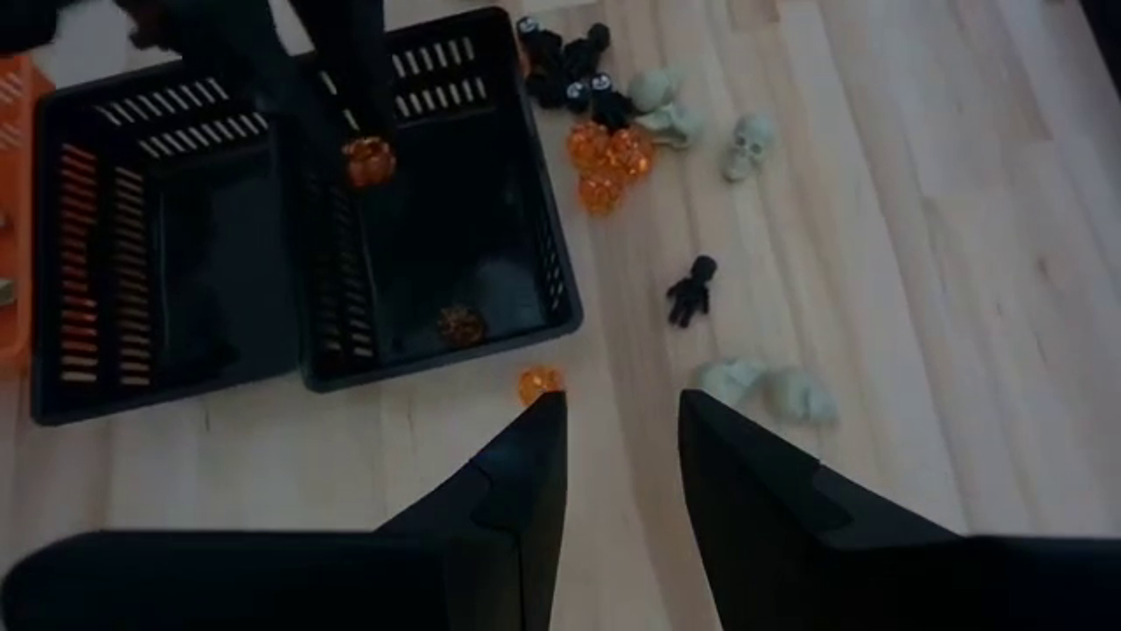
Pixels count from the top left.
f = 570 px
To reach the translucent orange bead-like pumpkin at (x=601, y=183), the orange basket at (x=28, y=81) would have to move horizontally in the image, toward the right.
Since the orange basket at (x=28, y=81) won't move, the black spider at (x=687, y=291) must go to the left in the image to meet it.
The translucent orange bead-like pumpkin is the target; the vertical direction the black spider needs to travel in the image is up.
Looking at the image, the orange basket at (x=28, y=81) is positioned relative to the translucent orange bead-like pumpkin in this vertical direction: up.
